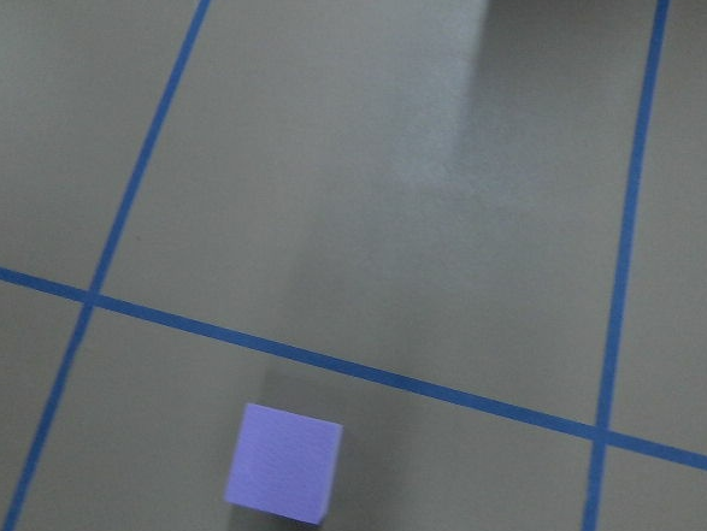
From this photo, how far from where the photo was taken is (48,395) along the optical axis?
0.417 meters

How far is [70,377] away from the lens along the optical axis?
42.0 centimetres

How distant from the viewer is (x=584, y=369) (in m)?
0.417

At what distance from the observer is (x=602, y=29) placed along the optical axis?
1.612ft

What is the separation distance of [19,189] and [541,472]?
0.467 m

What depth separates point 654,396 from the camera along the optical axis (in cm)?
41.1

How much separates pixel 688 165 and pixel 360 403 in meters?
0.329

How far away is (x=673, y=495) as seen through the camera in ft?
1.291

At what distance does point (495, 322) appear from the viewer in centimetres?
42.7

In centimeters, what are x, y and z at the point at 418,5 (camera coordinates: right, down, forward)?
(5.8, -23.3, 50.0)

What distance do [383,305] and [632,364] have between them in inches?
7.51

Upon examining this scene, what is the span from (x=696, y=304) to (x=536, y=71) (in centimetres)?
22.9

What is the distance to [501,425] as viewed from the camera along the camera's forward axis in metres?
0.407

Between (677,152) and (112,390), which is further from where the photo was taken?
(677,152)

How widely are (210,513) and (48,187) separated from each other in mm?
293

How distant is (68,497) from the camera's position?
39.8 cm

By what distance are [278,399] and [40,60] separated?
0.365 meters

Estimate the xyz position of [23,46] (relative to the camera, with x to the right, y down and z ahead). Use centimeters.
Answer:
(-29.4, -19.6, 49.0)

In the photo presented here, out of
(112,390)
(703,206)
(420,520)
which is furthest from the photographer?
(703,206)

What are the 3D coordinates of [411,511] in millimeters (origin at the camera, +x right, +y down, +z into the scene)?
(41, 174, 393)

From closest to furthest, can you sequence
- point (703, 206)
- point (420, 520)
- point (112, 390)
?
1. point (420, 520)
2. point (112, 390)
3. point (703, 206)

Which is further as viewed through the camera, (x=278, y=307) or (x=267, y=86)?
(x=267, y=86)
